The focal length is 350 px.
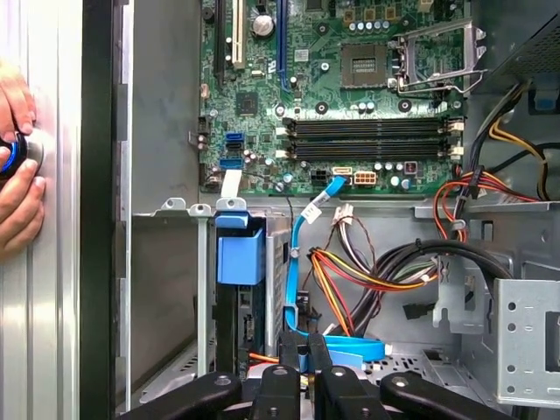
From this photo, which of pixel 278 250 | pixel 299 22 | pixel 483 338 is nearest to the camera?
pixel 278 250

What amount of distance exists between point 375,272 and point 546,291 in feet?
0.43

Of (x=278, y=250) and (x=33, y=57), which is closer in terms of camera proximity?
(x=278, y=250)

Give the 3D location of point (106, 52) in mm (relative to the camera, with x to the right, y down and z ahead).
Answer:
(-95, -88, 187)

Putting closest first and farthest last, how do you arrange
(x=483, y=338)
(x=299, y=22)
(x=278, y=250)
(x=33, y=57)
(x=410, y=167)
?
(x=278, y=250) → (x=483, y=338) → (x=410, y=167) → (x=299, y=22) → (x=33, y=57)

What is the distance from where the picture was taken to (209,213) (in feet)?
0.64

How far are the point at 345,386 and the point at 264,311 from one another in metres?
0.11

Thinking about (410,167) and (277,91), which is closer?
(410,167)

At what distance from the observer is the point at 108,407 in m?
0.19

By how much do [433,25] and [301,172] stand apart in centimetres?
17.1

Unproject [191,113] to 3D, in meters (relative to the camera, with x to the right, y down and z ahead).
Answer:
(-0.085, -0.097, 0.330)

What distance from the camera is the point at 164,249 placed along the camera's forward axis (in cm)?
28.4

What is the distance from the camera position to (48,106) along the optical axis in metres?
0.39

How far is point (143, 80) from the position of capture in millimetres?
251

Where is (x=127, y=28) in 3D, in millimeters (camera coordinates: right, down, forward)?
(-86, -104, 192)

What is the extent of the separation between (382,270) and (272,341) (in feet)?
0.40

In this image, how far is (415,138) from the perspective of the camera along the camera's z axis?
1.015 ft

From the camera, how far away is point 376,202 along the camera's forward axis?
328mm

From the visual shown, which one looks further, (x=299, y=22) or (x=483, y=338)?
(x=299, y=22)

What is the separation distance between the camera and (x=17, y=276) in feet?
1.31

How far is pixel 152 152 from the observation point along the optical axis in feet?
0.87

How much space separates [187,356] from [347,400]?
0.21 metres

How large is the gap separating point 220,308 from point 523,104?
0.32m
